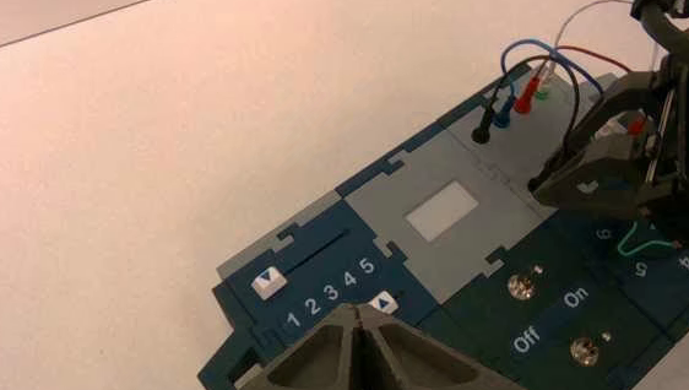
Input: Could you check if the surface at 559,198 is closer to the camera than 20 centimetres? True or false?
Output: false
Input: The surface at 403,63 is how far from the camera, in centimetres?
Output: About 54.8 centimetres from the camera.
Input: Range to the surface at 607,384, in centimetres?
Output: It's roughly 31.4 centimetres from the lens.
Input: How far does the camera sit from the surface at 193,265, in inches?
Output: 16.8 inches.
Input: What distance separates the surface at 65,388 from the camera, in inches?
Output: It's roughly 14.7 inches from the lens.
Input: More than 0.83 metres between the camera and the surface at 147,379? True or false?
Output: false
